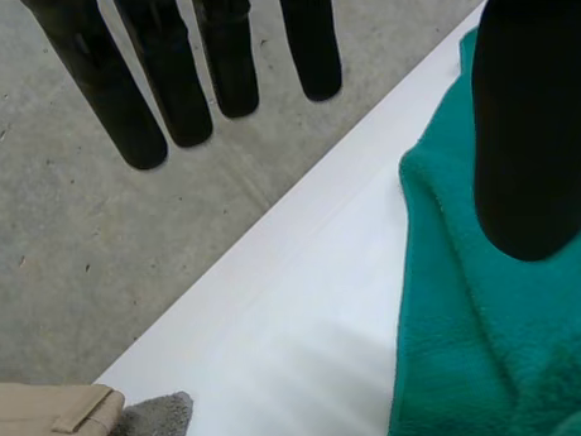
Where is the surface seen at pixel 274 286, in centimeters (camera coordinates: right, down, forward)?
(-1.4, 6.2, 45.1)

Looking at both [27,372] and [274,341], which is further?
[27,372]

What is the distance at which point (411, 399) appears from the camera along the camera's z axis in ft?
0.74

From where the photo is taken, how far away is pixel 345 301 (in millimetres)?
353

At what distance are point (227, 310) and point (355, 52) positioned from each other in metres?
0.42

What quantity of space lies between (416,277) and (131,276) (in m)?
0.39

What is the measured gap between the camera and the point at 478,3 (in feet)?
2.63

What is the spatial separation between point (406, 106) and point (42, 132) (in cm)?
42.0

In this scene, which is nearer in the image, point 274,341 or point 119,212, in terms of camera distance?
point 274,341

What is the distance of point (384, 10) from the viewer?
2.358ft

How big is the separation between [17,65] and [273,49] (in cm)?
29.7

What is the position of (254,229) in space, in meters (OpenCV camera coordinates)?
(-0.045, 0.014, 0.626)

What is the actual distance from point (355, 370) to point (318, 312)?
80mm

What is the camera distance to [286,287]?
433mm

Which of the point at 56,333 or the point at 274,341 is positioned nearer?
the point at 274,341

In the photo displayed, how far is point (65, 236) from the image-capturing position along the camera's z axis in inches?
21.54

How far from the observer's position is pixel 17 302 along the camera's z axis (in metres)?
0.53

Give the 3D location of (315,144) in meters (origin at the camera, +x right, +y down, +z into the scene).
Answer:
(0.034, -0.100, 0.681)

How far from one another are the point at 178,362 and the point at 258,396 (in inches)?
5.84

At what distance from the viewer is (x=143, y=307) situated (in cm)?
58.9

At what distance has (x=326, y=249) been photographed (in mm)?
438
